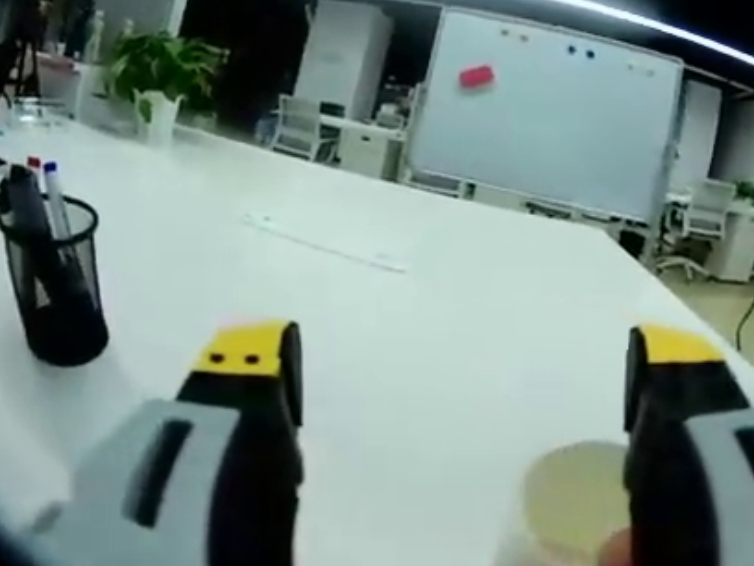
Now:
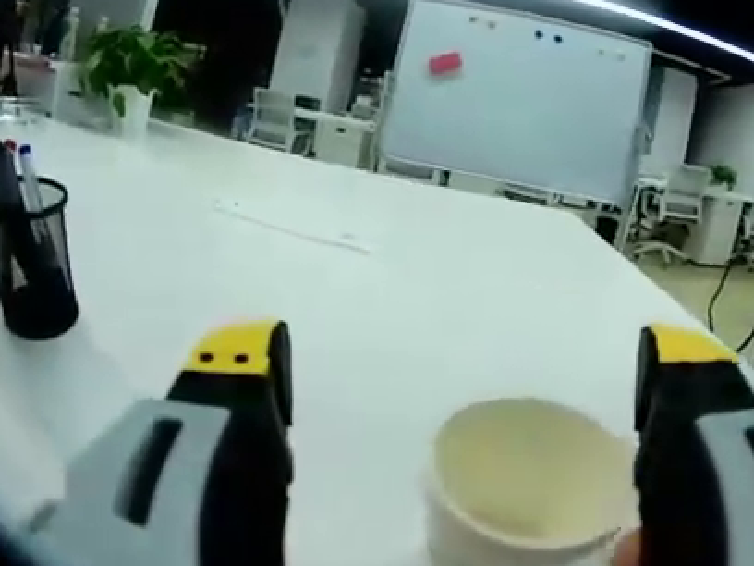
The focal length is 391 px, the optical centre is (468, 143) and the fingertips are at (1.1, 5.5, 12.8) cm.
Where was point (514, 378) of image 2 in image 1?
[534, 397]
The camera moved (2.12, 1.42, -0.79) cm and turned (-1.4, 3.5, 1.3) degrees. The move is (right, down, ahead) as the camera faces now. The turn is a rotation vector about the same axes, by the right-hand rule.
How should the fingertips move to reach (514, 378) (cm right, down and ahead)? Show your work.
Match in image 1: (534, 397)
Lens distortion: too large to triangulate
Depth by eye ≈ 27.7 cm
Right of the camera ≈ 3.8 cm
Down from the camera ≈ 19.3 cm
From the fingertips = (right, down, depth) - fingertips = (3.8, 19.3, 27.7) - (1.1, 5.5, 12.8) = (2.7, 13.8, 14.9) cm
Between the fingers? no
